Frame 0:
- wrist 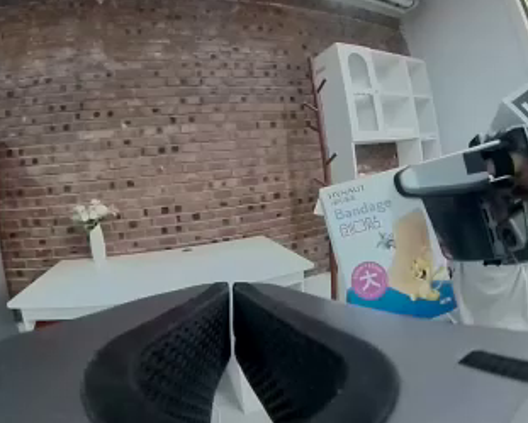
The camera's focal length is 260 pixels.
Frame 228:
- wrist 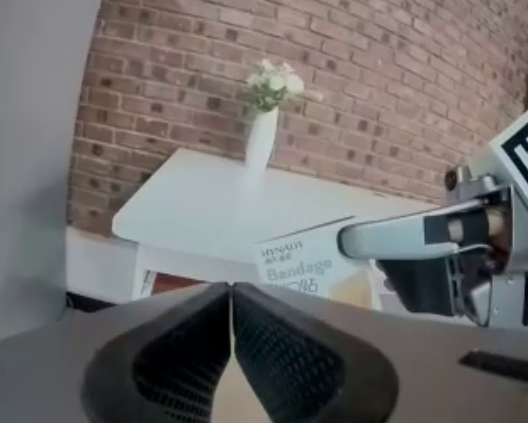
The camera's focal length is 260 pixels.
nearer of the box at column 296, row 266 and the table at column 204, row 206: The box.
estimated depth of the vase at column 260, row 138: 75.2 cm.
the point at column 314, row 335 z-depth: 7.5 cm.
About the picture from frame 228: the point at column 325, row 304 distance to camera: 9.5 cm.
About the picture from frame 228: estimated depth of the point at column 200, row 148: 81.8 cm.
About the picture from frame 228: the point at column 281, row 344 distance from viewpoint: 8.8 cm.
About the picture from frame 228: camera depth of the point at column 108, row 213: 83.2 cm.
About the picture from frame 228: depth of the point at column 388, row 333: 7.4 cm.
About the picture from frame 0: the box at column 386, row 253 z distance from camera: 20.8 cm.
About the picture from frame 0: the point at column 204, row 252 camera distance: 141.9 cm.
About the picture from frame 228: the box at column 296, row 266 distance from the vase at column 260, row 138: 61.1 cm.
